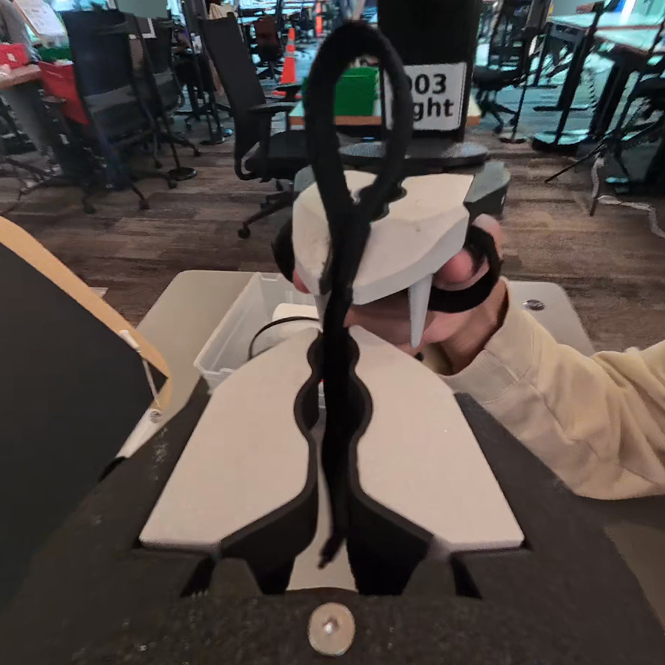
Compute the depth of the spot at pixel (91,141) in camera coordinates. Approximately 270.7 cm.
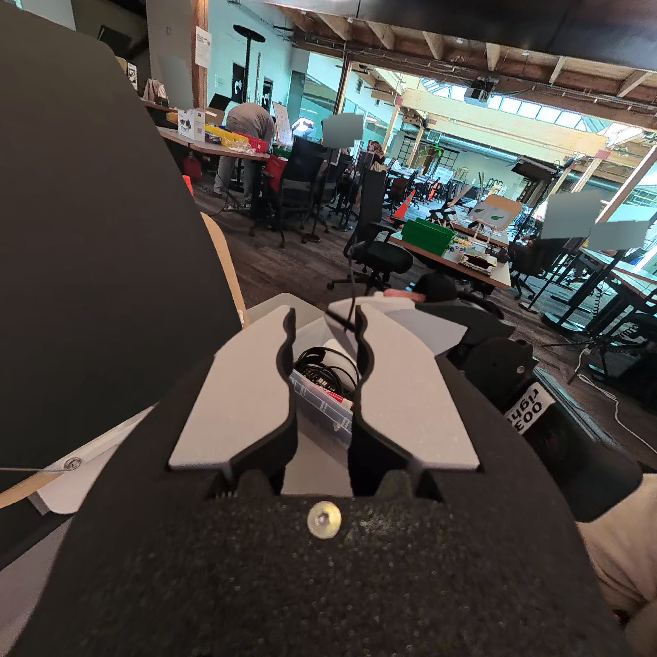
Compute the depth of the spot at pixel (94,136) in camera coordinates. Approximately 30.8 cm.
